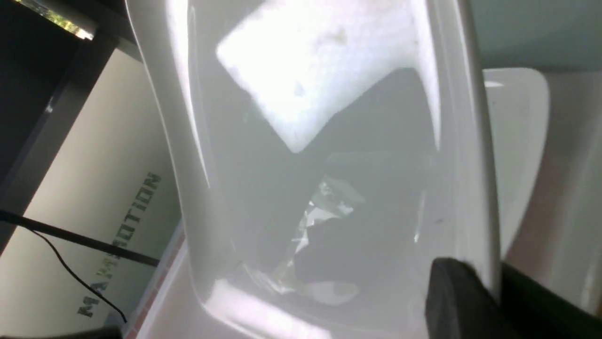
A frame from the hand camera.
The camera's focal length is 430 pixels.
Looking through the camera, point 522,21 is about 39 centimeters away.
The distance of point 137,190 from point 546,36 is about 165 centimeters.
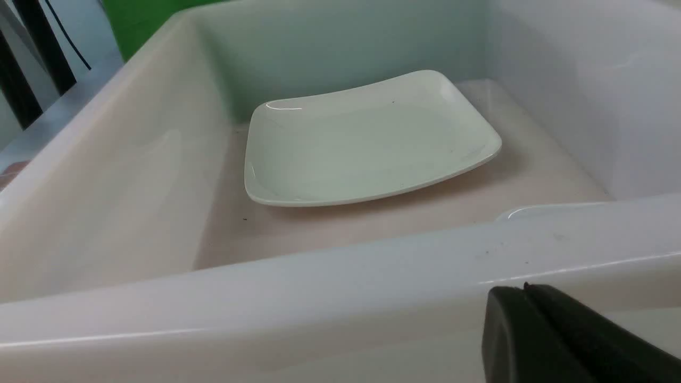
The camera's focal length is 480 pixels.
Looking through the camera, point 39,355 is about 15 centimeters away.
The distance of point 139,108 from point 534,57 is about 36 centimeters.
